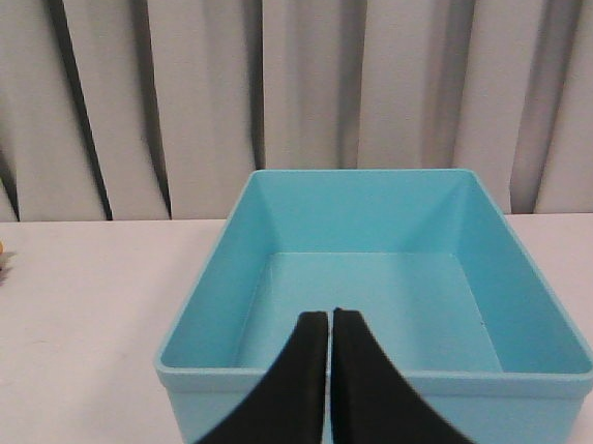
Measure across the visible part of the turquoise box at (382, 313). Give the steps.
Actual size ~ 24.5 cm
Edge pixels: (190, 293), (581, 334)
Size in the image = sqrt((581 - 190)**2 + (334 - 293)**2) = 393 px
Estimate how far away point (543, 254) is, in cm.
59.1
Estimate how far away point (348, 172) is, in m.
0.543
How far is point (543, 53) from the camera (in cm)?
59.5
